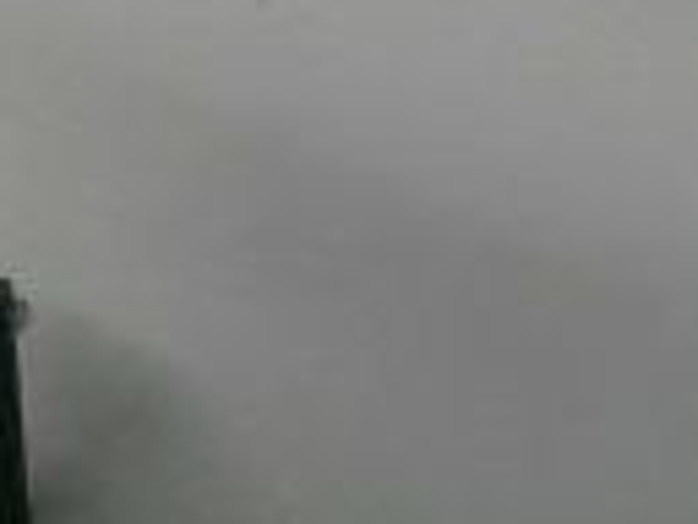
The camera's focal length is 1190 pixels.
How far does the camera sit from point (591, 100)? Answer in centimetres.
That's 12.5cm.
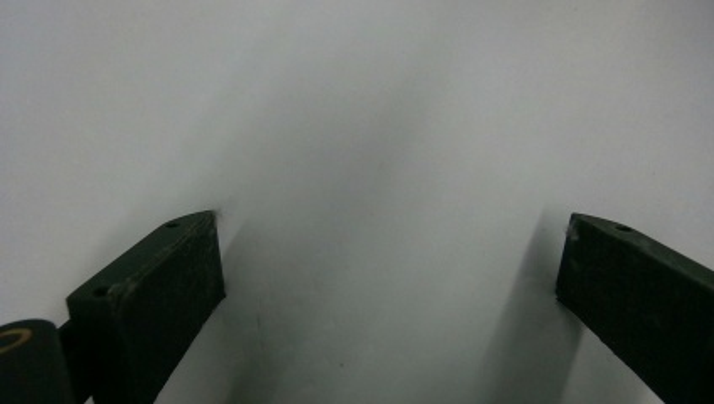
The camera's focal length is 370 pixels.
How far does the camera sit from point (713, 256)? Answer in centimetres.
That's 10.0cm.
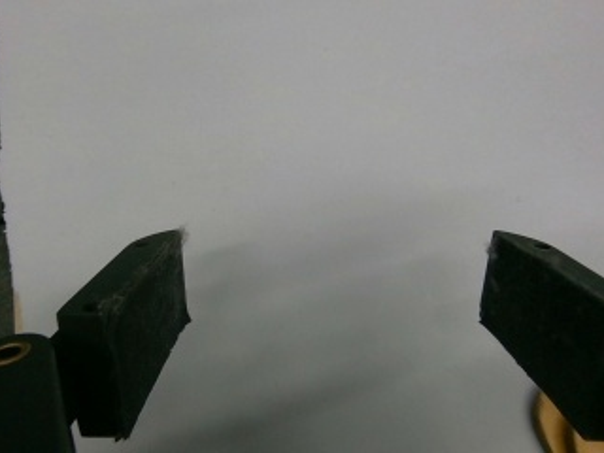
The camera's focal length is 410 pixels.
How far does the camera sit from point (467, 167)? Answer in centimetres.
That's 16.0cm.
